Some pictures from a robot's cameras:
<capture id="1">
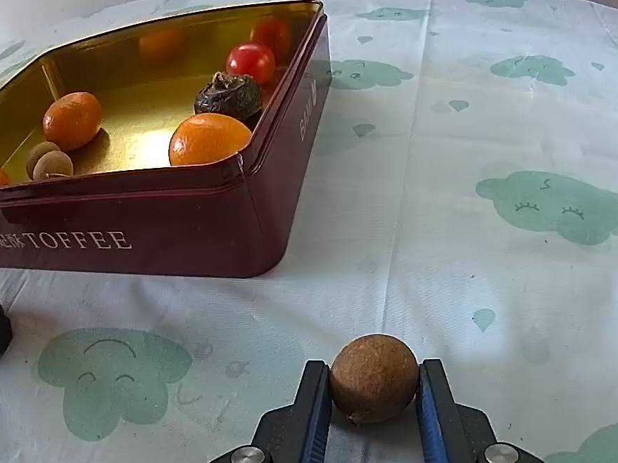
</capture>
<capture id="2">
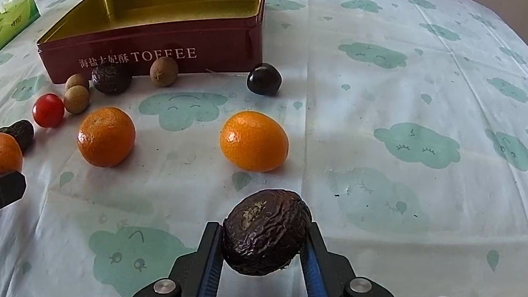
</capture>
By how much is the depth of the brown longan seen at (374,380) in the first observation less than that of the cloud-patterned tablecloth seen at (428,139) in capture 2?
0.089 m
